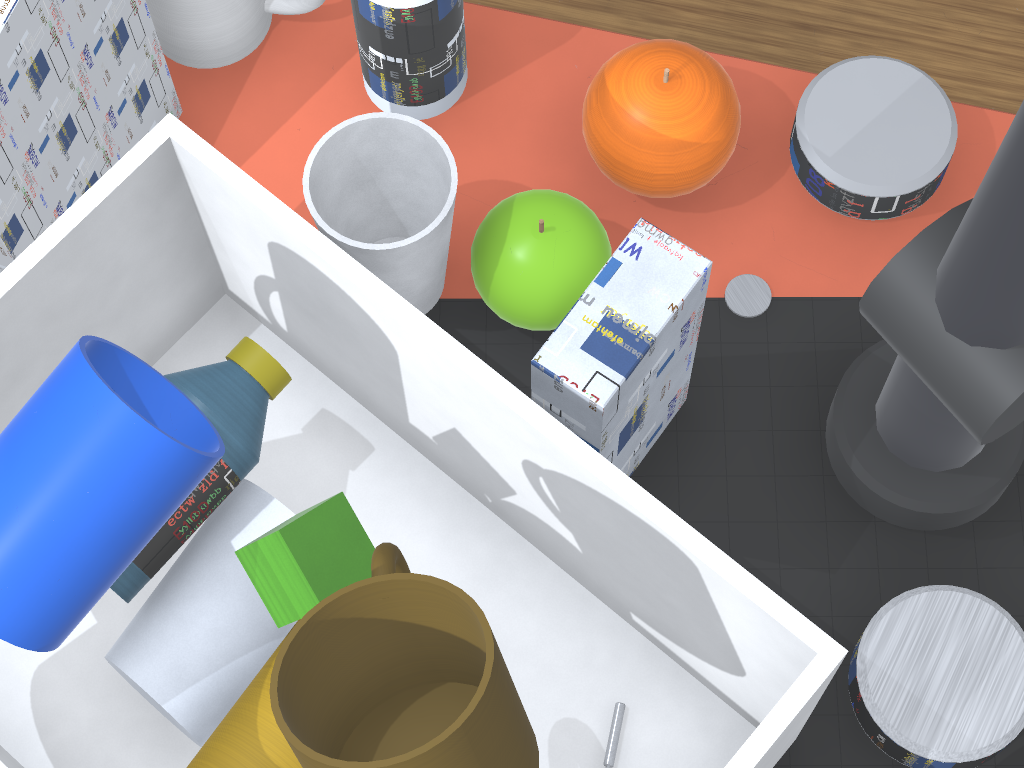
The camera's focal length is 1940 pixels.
Question: How far does the coin located at (x=748, y=295) sit from the block located at (x=308, y=558)?
Answer: 30.8 cm.

Question: The coin located at (x=748, y=295) further away than the block located at (x=308, y=558)? Return a boolean.
Answer: True

Question: is the cup located at (x=386, y=200) further away than 57 cm from cam
Return a boolean.
Answer: True

Question: Quick one: how much further out is point (x=684, y=18) than point (x=621, y=239)?
Answer: 35.2 cm.

Question: Please report the distance between the lens and the mug located at (x=90, y=485).
Answer: 77.6 cm.

Question: Any idea how far point (x=416, y=159) is from the cup located at (x=386, y=200)?
Answer: 4.6 cm.

